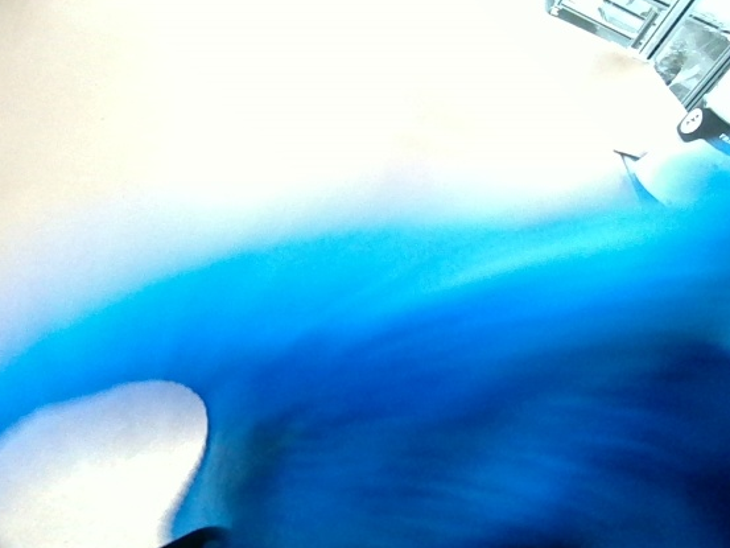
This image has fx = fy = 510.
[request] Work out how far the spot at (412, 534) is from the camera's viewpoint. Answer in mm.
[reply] 127
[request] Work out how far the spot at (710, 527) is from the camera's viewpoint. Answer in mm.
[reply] 114
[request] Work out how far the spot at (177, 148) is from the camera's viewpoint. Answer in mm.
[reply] 542
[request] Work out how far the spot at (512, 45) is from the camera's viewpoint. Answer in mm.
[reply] 1081
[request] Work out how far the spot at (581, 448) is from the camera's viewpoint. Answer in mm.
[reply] 155
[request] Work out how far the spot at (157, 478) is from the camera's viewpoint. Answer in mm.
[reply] 330
